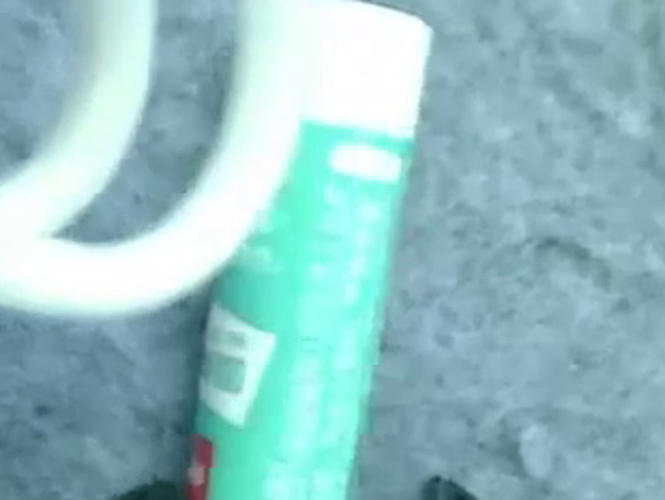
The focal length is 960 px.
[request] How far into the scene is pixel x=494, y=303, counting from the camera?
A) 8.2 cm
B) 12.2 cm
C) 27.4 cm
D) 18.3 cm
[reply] B)
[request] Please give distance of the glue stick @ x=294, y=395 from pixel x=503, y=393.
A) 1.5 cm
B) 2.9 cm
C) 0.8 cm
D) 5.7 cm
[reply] B)
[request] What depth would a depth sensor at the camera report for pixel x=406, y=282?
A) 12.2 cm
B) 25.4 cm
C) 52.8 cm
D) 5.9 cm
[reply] A)
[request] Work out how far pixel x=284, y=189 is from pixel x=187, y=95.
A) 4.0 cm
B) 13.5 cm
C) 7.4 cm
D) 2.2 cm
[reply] D)
